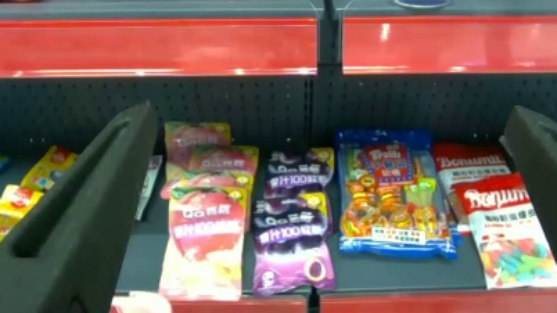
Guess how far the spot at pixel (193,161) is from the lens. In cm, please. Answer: 75.8
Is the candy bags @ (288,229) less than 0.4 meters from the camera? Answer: No
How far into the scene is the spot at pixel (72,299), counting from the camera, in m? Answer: 0.080
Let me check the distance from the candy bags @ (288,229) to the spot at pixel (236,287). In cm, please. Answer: 10.9
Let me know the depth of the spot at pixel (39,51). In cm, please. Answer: 33.0
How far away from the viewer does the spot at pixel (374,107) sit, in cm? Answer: 74.3
